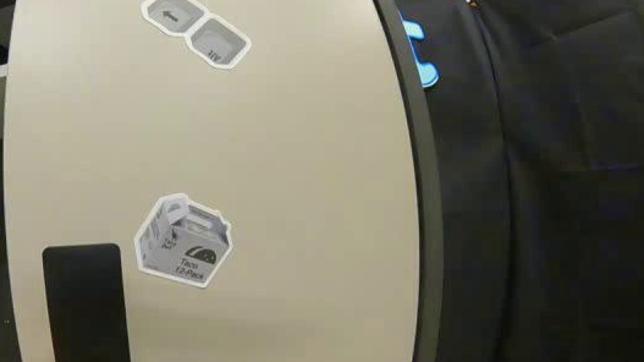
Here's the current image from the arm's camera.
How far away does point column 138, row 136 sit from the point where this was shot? 22 cm
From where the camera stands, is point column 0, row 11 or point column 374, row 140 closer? Point column 374, row 140
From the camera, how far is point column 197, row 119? 24 cm
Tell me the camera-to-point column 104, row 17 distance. 22 cm
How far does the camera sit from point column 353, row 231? 26 cm
